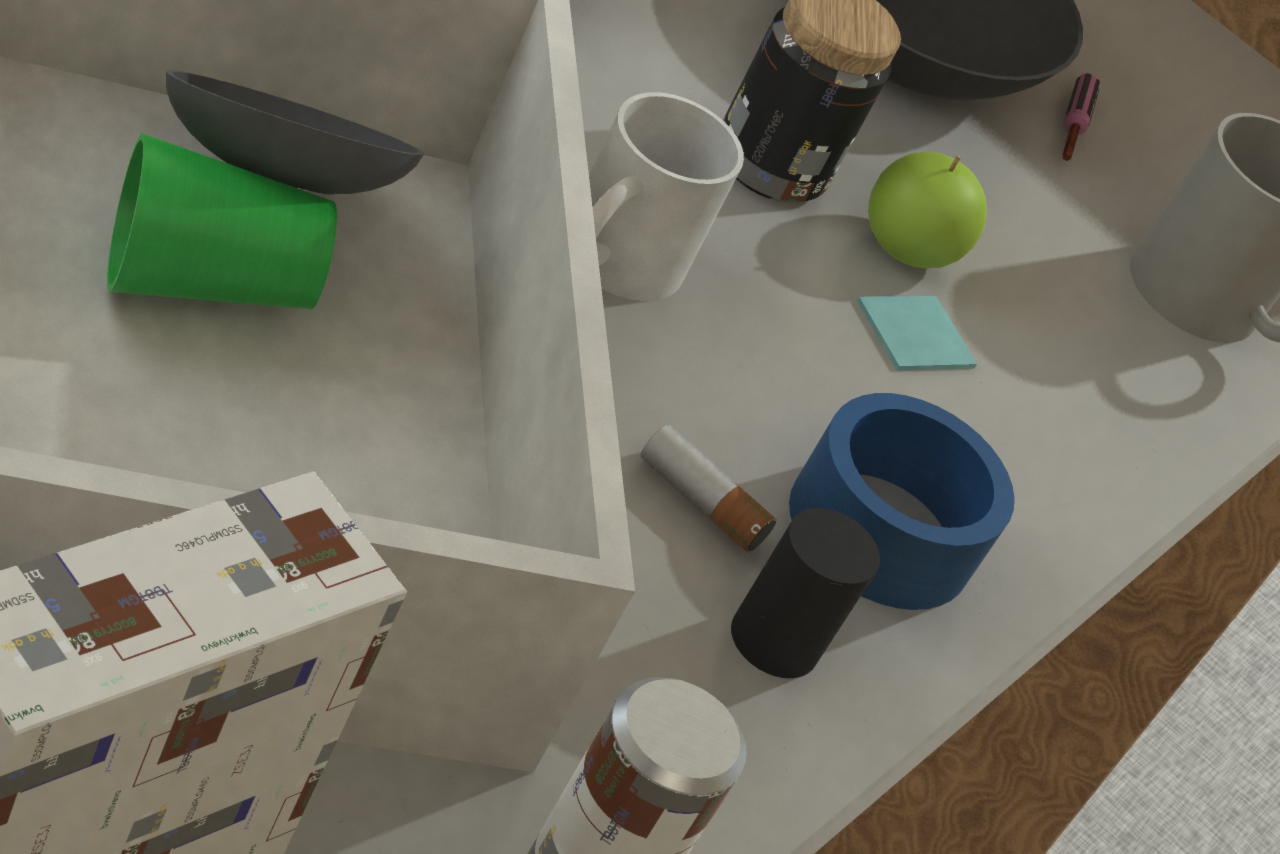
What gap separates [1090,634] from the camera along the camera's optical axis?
6.668 feet

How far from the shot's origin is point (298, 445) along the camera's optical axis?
46.36 inches

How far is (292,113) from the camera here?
4.226 feet

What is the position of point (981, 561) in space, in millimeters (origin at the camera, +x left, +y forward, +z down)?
(-164, 1259, 65)

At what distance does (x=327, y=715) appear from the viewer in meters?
0.881

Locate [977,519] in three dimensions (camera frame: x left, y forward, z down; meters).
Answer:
(-0.164, 1.272, 0.045)

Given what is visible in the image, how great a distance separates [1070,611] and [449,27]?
0.422m

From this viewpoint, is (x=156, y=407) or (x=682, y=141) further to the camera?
(x=682, y=141)

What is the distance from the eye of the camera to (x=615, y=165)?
1.300 m

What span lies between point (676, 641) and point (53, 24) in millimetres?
431

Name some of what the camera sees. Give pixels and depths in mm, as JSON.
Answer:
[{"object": "bowl", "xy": [287, 140], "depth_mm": 1174}, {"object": "mug", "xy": [655, 201], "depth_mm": 1296}]

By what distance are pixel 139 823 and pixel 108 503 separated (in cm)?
15.3

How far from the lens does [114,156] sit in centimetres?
126.7

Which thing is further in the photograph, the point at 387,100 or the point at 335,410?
the point at 387,100

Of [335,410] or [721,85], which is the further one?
[721,85]

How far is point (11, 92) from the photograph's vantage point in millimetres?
1271

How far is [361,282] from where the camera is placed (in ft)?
4.163

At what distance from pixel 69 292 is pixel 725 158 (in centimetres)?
34.2
